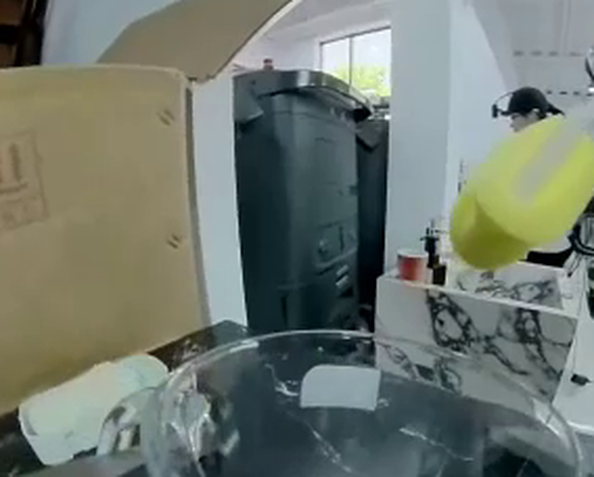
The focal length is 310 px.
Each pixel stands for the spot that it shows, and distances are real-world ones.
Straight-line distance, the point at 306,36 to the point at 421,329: 738.3 centimeters.
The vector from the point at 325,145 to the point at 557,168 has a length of 86.3 centimeters.
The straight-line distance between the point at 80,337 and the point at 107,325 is 2.9 centimeters.
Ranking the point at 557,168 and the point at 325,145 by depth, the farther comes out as the point at 325,145.
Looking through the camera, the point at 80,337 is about 26.3 centimeters away.
